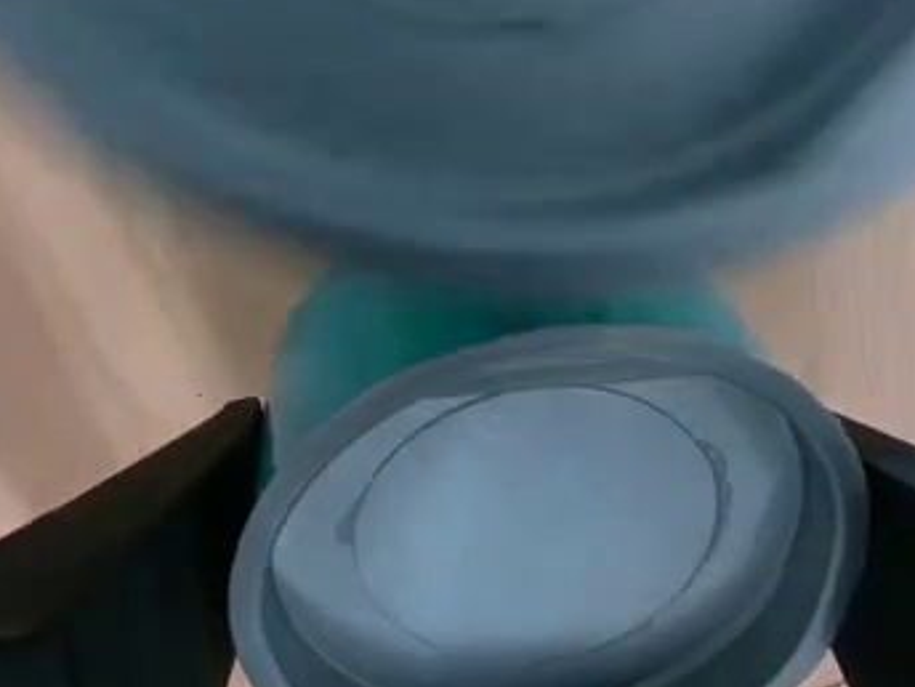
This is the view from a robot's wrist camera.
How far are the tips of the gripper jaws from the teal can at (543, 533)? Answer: 2.0 cm
